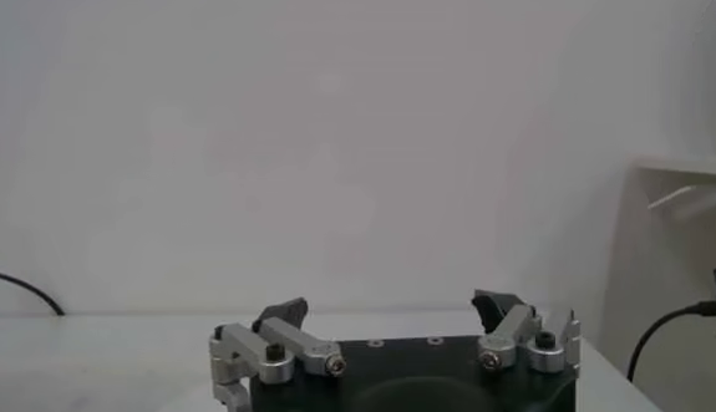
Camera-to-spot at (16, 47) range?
Around 54.8 centimetres.
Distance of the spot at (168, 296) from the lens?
Around 60.7 centimetres.
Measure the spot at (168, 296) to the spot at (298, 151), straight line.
Around 29.1 centimetres.
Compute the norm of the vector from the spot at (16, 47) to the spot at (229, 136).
Around 29.9 centimetres.
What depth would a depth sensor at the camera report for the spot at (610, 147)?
Around 53.2 centimetres.
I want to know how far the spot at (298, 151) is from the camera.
Around 55.4 centimetres.
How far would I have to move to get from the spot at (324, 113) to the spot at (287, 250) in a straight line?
Around 19.7 centimetres.
